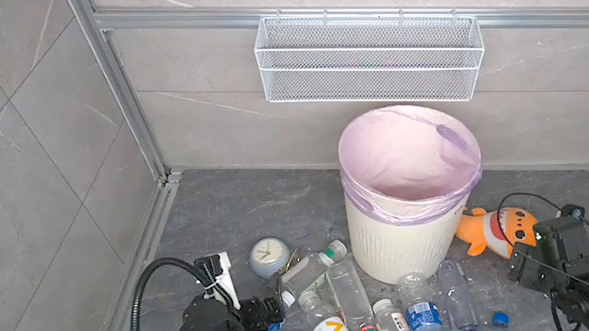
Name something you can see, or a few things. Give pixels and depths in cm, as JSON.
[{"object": "tall clear green-cap bottle", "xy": [344, 279], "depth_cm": 101.4}, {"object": "cream ribbed waste bin", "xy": [382, 249], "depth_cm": 90.0}, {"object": "white wire mesh basket", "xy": [293, 66], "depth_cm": 95.2}, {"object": "pink plastic bin liner", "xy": [401, 165], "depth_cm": 102.9}]
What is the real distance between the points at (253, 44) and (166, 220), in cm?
51.0
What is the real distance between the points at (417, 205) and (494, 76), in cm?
45.7
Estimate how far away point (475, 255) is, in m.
1.045
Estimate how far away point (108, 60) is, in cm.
97.4
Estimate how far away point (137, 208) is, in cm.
119.3
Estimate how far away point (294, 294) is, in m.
0.947
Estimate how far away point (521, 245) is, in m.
0.769
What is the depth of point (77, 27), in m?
0.909
